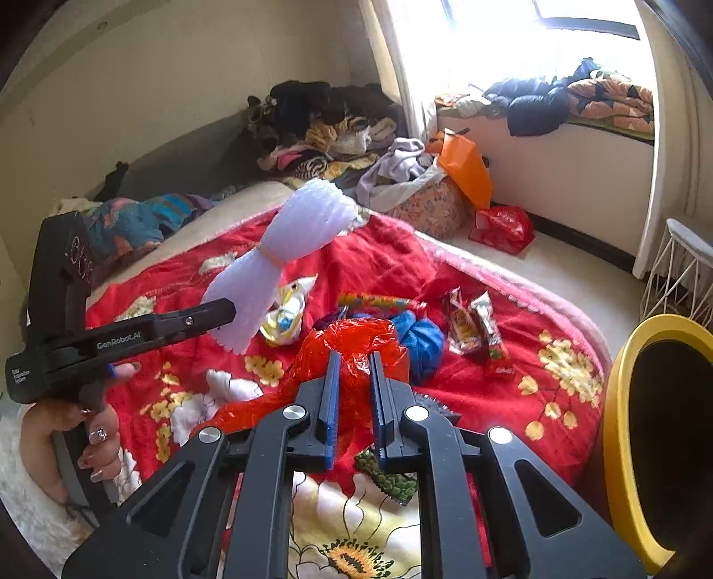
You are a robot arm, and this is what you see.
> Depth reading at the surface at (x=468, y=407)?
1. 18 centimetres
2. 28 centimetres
1
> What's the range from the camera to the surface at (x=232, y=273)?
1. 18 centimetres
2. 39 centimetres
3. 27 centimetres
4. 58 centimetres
1
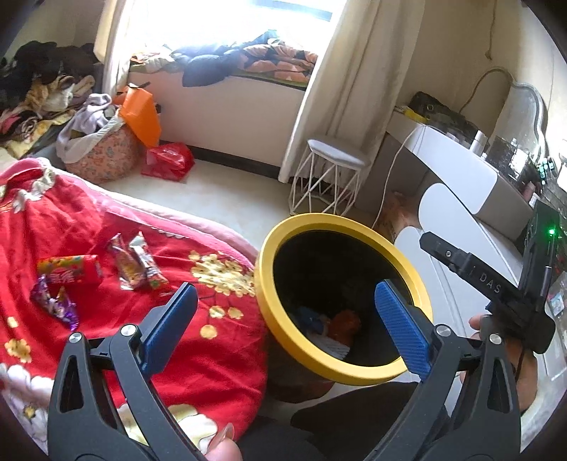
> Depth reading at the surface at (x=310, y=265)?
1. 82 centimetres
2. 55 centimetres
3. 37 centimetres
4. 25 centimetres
3
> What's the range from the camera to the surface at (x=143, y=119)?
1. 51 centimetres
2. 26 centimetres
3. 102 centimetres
3
